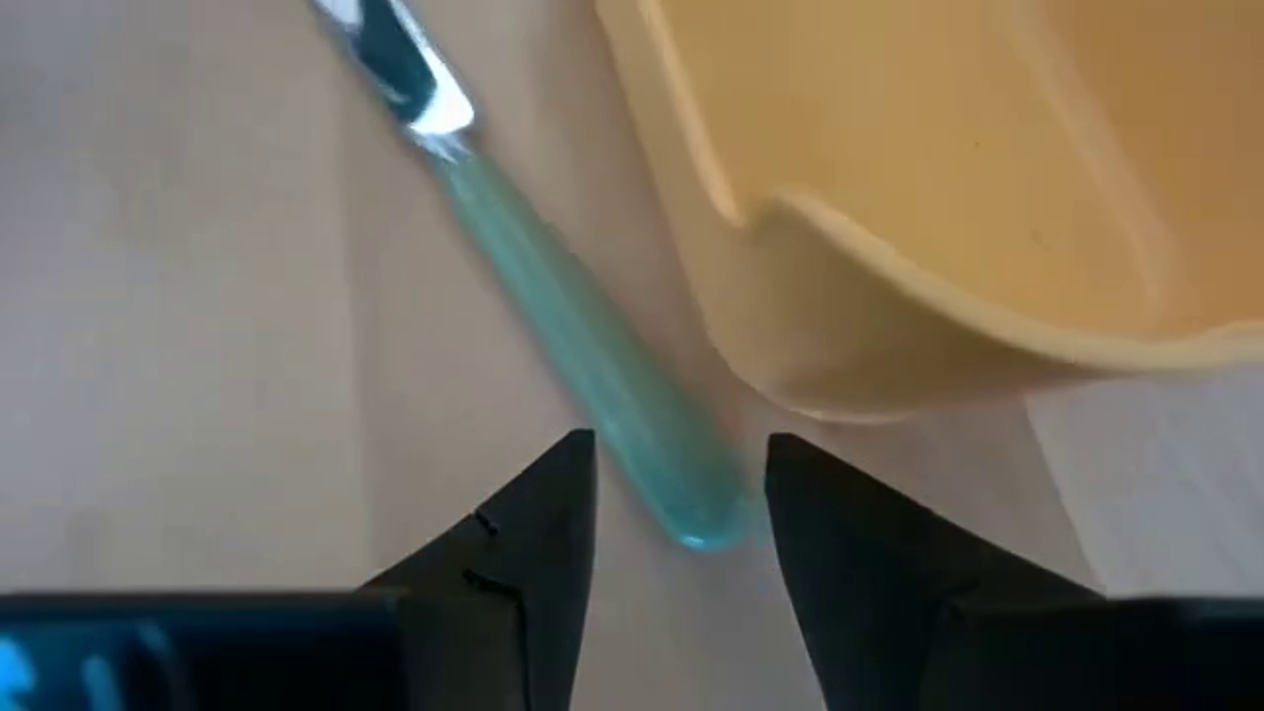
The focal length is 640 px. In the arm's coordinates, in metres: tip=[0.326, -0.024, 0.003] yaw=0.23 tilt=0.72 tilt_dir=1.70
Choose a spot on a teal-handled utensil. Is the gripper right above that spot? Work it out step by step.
Teal-handled utensil: at (573, 346)
Going straight down, the gripper lands at: (675, 477)
Gap right in the picture ≈ -0.021 m
Gap up in the picture ≈ 0.026 m
Picture right, in the arm's axes = (cos(yaw), sin(yaw)) = (cos(0.23), sin(0.23)) = (0.974, 0.228)
Picture up, in the arm's axes = (-sin(yaw), cos(yaw)) = (-0.228, 0.974)
Move = gap right · picture right + gap up · picture up = -0.021 · (0.974, 0.228) + 0.026 · (-0.228, 0.974) = (-0.026, 0.021) m
Goal = tip + move = (0.326, -0.024) + (-0.026, 0.021) = (0.300, -0.003) m
Length of the move = √((-0.026)² + 0.021²) = 0.033 m
Lined up (within 0.02 m)? 0.033 ≥ 0.02, so no
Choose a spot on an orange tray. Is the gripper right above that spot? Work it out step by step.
Orange tray: at (948, 178)
Going straight down, the gripper lands at: (675, 477)
Gap right in the picture ≈ 0.070 m
Gap up in the picture ≈ 0.074 m
Picture right, in the arm's axes = (cos(yaw), sin(yaw)) = (cos(0.23), sin(0.23)) = (0.974, 0.228)
Picture up, in the arm's axes = (-sin(yaw), cos(yaw)) = (-0.228, 0.974)
Move = gap right · picture right + gap up · picture up = 0.070 · (0.974, 0.228) + 0.074 · (-0.228, 0.974) = (0.051, 0.088) m
Goal = tip + move = (0.326, -0.024) + (0.051, 0.088) = (0.377, 0.064) m
Length of the move = √(0.051² + 0.088²) = 0.102 m
Lined up (within 0.02 m)? 0.102 ≥ 0.02, so no
